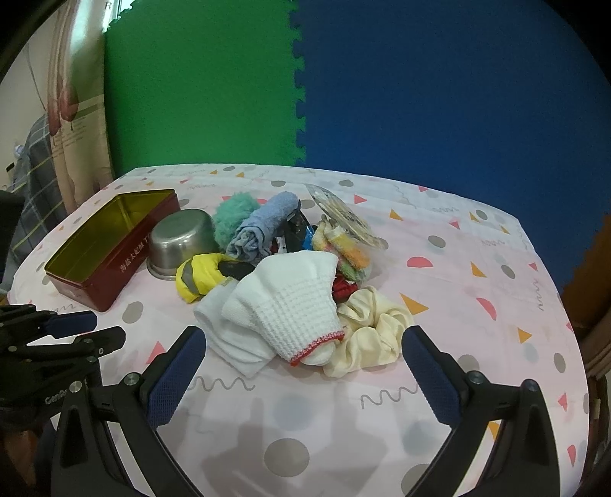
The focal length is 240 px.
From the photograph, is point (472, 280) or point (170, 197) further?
point (170, 197)

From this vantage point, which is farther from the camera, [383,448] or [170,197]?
[170,197]

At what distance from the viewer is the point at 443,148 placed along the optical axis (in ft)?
1.315

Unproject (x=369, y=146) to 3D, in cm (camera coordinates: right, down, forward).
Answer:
(14.2, -24.5, 45.8)

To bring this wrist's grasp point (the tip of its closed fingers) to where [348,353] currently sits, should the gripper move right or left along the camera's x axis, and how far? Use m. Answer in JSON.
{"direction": "right", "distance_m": 0.034}

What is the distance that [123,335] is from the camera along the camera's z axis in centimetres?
14.2

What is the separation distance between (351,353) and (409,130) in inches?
17.96

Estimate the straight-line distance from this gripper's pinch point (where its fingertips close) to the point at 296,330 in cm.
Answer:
2.7

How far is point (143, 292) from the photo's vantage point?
23.8cm

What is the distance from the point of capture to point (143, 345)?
0.598ft

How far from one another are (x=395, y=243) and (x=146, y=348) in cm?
33.1

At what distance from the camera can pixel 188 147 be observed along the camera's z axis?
577mm

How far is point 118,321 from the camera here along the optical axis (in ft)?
0.658

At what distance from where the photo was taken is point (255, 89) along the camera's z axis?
0.440 metres

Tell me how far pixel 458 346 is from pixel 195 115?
74.1 centimetres

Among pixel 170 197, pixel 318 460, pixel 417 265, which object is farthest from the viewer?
pixel 170 197

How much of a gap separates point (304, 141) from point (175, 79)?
44.5cm

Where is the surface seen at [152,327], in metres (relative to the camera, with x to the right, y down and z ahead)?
(-0.158, 0.072, 0.200)

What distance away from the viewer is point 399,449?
0.404 feet

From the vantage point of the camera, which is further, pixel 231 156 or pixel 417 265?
pixel 231 156

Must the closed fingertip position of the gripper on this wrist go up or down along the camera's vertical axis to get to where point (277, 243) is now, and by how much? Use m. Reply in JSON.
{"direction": "up", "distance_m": 0.054}

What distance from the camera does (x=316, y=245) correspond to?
23.0cm

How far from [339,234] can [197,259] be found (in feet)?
0.500

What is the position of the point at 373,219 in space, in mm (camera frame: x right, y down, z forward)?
(110, -63, 360)

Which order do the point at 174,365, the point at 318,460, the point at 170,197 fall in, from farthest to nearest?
1. the point at 170,197
2. the point at 318,460
3. the point at 174,365

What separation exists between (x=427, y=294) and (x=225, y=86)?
0.613m

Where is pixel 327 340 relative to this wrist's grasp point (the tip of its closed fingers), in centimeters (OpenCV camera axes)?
(1.4, 1.7, 1.9)
